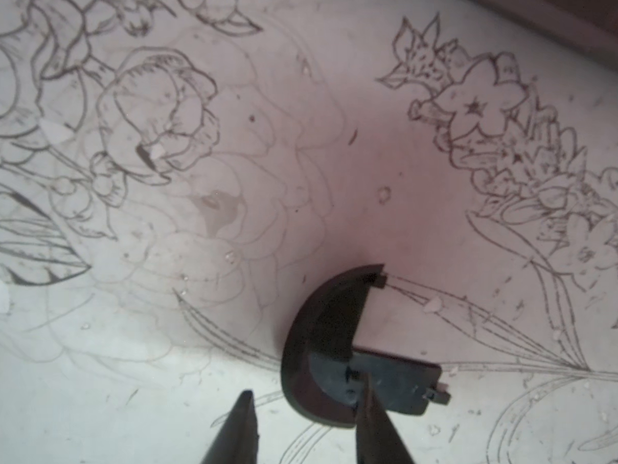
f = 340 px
Query: i need the depth for the black half-round lid at (x=328, y=333)
Answer in m. Digits only.
Result: 0.106
Query: What's the straight distance from the black half-round lid at (x=328, y=333) over to the spot at pixel (x=105, y=254) (m)? Digits only.
Result: 0.068
Query: Find which of the spot at pixel (x=177, y=399) and the spot at pixel (x=540, y=143) lies farther from the camera.
Result: spot at pixel (x=177, y=399)
Query: Camera-to-spot at pixel (x=178, y=332) range (m)? Digits only.
Result: 0.107
Query: Estimate the distance that separates the spot at pixel (x=493, y=304) and the spot at pixel (x=540, y=143). Answer in m. Digits only.
Result: 0.045
